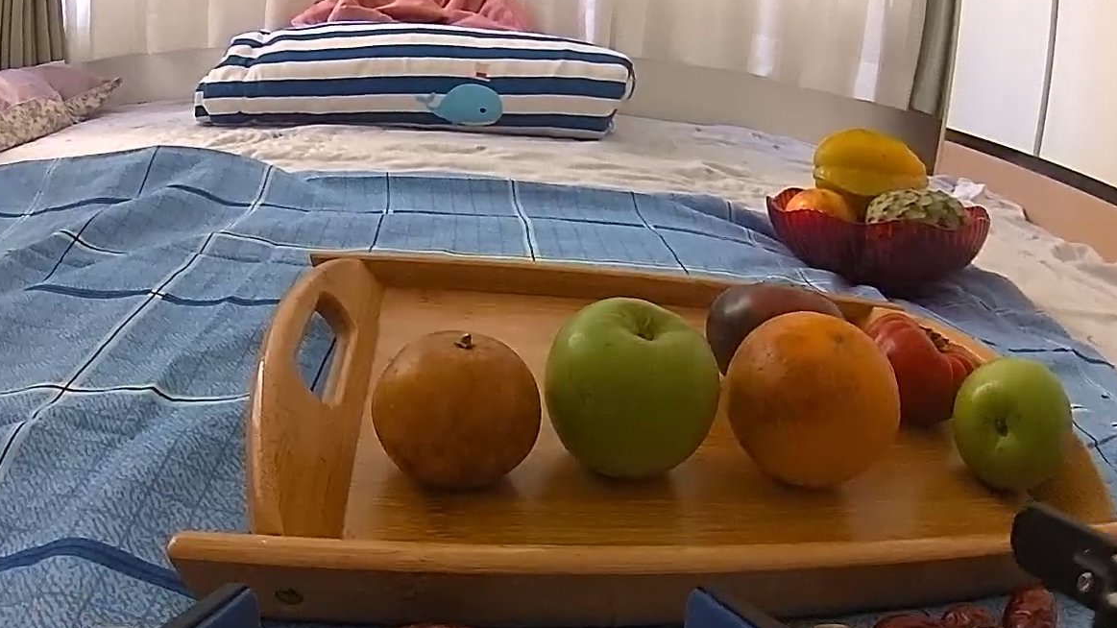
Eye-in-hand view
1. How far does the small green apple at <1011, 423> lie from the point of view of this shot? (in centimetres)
24 cm
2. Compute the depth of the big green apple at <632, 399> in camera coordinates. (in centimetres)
22 cm
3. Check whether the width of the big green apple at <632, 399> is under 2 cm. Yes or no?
no
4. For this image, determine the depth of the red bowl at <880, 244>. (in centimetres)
51 cm
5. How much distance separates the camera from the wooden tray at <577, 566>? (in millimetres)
183 mm
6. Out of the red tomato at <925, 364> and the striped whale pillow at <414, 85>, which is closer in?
the red tomato
